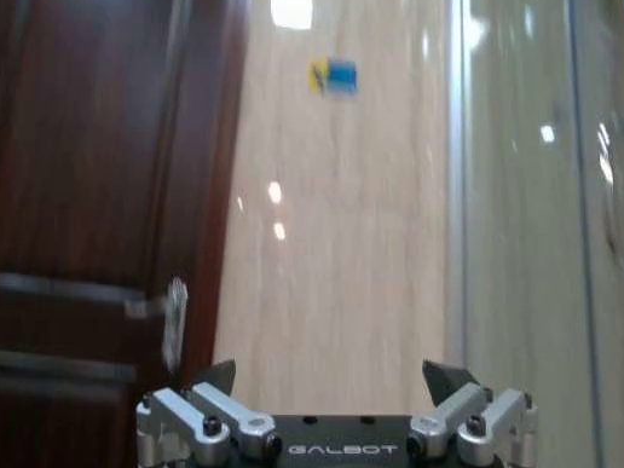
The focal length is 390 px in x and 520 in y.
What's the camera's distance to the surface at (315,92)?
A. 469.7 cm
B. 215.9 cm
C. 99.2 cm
C.
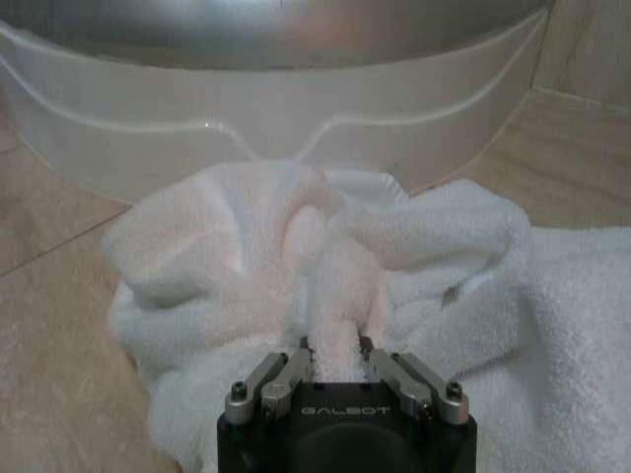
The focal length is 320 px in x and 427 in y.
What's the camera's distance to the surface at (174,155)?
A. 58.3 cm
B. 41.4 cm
B.
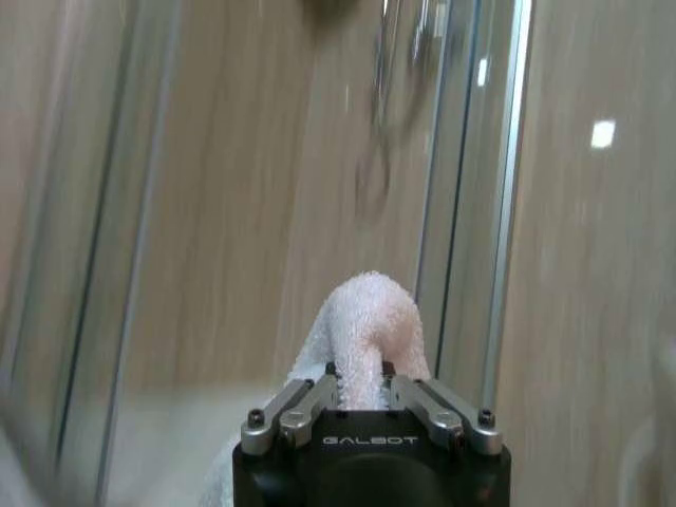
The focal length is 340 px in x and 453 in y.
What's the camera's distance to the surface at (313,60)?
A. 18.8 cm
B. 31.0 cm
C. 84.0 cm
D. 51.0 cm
C.
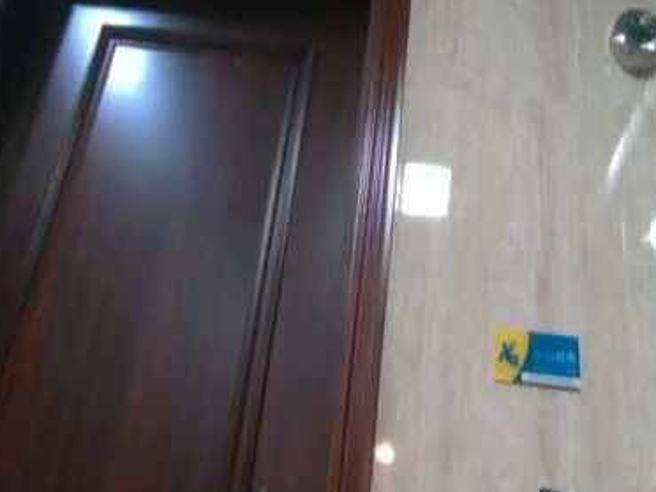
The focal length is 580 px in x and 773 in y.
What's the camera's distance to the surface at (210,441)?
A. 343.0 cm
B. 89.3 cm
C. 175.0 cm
B.
